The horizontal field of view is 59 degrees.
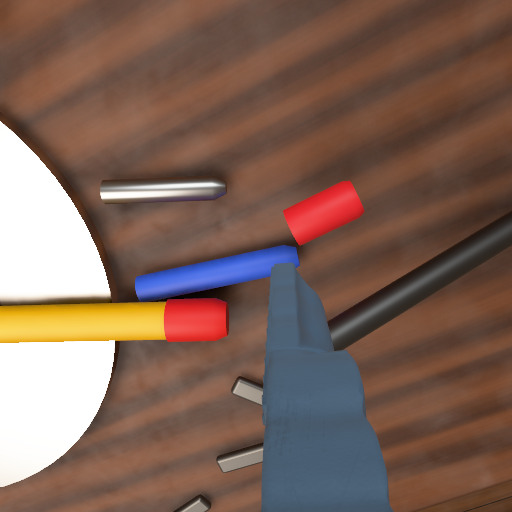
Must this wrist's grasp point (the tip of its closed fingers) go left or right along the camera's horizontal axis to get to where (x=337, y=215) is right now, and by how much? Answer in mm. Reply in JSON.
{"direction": "right", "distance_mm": 47}

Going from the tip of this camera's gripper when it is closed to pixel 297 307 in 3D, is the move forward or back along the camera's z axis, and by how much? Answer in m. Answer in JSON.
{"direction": "back", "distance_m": 0.046}

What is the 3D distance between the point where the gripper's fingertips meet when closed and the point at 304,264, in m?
0.206

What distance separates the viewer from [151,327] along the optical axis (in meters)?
0.372

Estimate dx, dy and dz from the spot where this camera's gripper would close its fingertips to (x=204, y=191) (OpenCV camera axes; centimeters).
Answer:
(-4.9, -7.1, 16.6)

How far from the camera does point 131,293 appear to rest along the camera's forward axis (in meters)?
0.413

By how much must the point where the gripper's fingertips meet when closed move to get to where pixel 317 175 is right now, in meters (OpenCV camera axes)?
(0.042, -0.085, 0.177)

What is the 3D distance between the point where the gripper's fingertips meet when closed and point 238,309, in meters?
0.223

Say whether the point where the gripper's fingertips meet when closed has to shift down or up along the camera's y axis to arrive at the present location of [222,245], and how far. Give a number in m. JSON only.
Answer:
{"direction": "up", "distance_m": 0.029}

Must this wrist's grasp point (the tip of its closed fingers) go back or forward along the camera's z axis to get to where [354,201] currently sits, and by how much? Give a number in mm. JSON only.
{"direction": "forward", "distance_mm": 109}

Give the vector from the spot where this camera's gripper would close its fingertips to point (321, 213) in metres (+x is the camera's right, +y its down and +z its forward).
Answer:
(0.036, -0.049, 0.112)

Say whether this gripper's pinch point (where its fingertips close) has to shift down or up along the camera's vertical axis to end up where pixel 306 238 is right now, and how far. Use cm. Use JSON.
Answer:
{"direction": "up", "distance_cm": 3.2}

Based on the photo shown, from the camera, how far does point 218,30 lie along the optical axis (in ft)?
1.111

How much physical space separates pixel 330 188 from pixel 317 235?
0.033 m

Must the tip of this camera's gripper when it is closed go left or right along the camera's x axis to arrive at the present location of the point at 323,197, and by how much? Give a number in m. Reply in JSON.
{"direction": "right", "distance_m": 0.038}

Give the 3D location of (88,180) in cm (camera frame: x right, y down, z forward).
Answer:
(-14.0, -6.3, 38.1)

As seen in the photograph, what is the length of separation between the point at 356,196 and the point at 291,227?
4.8 centimetres

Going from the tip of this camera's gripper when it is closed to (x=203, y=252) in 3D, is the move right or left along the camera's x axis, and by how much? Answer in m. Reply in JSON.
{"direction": "left", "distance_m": 0.054}

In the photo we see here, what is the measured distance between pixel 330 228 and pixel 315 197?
24mm

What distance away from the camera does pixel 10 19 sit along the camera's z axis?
1.127 feet
